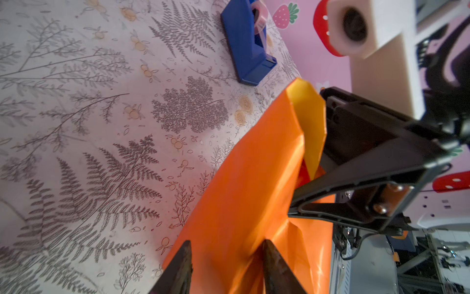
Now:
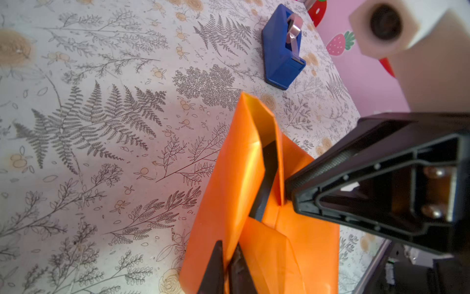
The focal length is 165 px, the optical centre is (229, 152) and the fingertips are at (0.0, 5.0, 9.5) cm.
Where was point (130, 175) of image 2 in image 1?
[154, 254]
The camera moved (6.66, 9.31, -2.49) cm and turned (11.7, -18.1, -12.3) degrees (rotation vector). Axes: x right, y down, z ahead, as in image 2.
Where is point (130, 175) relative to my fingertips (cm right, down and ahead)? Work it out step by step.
In image 1: (154, 254)
Lens distortion: small
With the camera's turn undone = (154, 254) rotated by (-11.7, 18.1, 12.3) degrees = (181, 277)
Shift in y = 277 - 175 = 102 px
Pixels from centre = 277 - 152 = 125 px
Depth = (focal length * move down - pixels from centre * move ahead) / shift = (165 * 9.31 - 125 * (-2.49)) / 102 = (1536.15 - (-311.25)) / 102 = 1847.4 / 102 = 18.1 cm
Right of the camera: about -10.8 cm
Down from the camera: about 2.3 cm
Offset = (right, down, depth) - fingertips = (-10.8, 2.3, 18.1) - (0.0, 5.0, 9.5) = (-10.8, -2.7, 8.6) cm
Between the fingers? no
